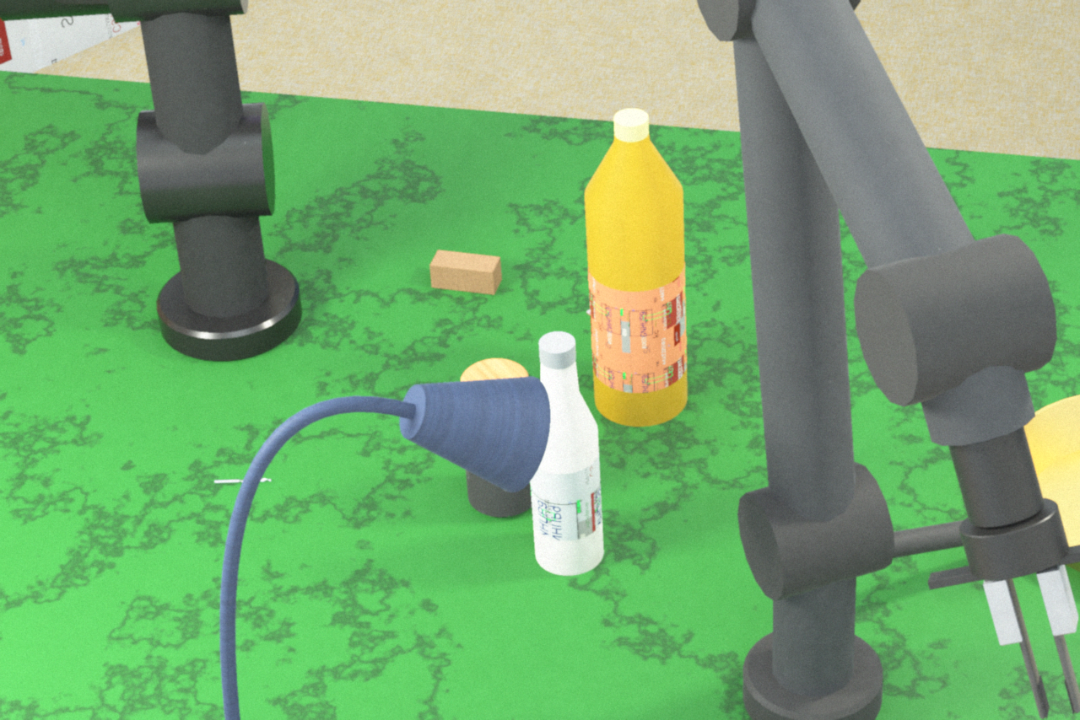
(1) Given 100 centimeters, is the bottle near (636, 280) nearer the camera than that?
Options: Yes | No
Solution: No
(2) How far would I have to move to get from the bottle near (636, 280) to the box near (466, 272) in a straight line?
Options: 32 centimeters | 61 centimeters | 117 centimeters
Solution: 32 centimeters
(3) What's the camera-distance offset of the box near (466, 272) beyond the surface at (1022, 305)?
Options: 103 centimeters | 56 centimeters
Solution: 103 centimeters
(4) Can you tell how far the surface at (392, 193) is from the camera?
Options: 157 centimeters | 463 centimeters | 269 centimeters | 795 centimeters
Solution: 269 centimeters
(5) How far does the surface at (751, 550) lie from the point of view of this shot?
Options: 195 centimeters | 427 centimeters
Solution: 195 centimeters
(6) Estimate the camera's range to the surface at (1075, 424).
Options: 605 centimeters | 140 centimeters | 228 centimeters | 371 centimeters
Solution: 228 centimeters
